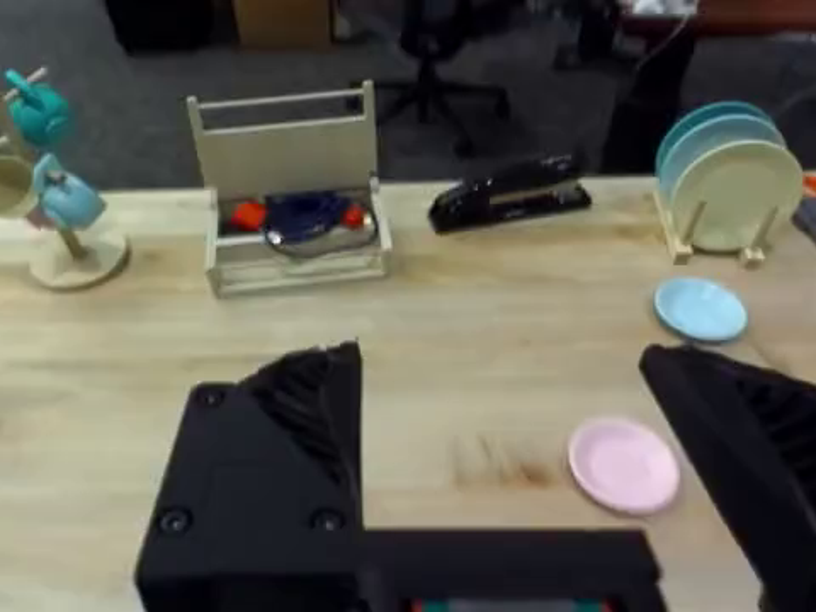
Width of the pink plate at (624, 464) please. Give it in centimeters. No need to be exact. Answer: The pink plate at (624, 464) is approximately 8 centimeters in width.
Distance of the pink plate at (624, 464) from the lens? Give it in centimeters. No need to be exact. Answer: From where the picture was taken, the pink plate at (624, 464) is about 48 centimeters away.
